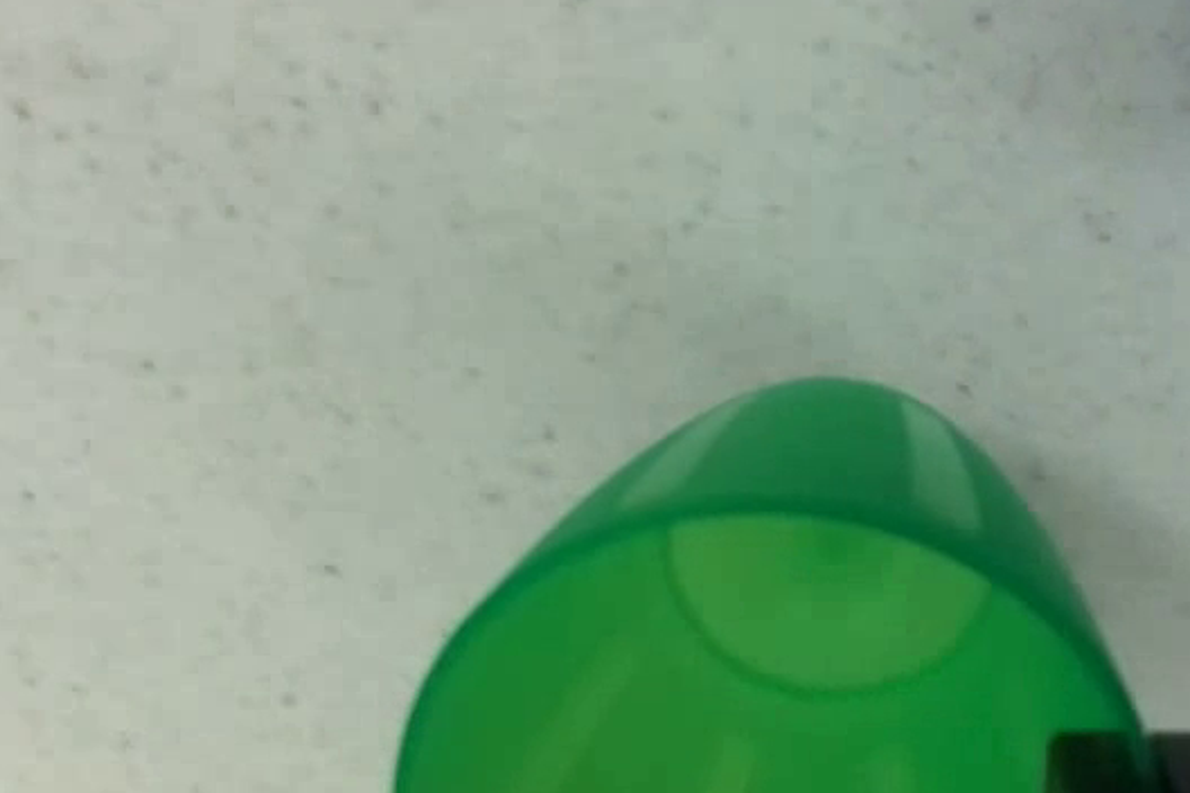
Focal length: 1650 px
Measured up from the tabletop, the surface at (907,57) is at 0.0 cm.
